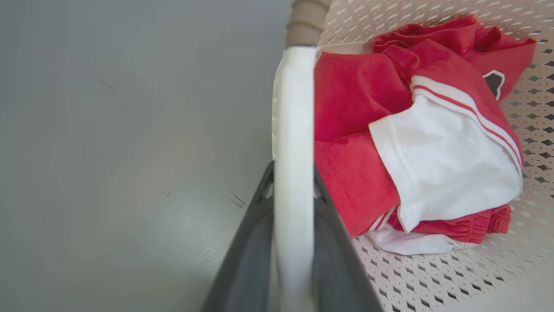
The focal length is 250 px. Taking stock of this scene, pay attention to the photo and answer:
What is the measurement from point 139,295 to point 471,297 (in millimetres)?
287

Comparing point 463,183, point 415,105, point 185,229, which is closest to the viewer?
point 415,105

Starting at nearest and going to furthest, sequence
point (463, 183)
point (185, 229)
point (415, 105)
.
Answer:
point (415, 105) < point (463, 183) < point (185, 229)

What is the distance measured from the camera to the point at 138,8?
187 mm

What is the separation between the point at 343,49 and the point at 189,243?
22.3cm

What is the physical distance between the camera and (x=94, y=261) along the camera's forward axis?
0.219 m

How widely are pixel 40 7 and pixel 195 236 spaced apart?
221mm

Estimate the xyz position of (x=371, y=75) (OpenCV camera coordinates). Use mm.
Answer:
(65, -56, 165)

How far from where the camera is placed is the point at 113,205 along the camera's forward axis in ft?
0.700

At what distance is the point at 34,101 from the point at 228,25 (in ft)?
0.536

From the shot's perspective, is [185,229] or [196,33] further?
[185,229]

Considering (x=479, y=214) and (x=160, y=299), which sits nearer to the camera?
(x=479, y=214)

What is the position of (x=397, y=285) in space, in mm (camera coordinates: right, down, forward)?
(95, 102, 188)

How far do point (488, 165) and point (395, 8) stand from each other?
13.4 centimetres

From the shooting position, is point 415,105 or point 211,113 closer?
point 415,105

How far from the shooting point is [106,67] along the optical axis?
0.190m

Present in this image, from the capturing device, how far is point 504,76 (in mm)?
195

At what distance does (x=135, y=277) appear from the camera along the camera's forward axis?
0.231 m

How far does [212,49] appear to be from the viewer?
20.5 centimetres

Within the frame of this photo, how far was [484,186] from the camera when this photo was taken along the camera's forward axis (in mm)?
185

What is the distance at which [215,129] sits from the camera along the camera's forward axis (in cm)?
21.9

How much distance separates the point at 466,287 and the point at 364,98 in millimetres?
167

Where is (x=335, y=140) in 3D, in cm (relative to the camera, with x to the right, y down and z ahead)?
(4.1, -1.1, 17.2)
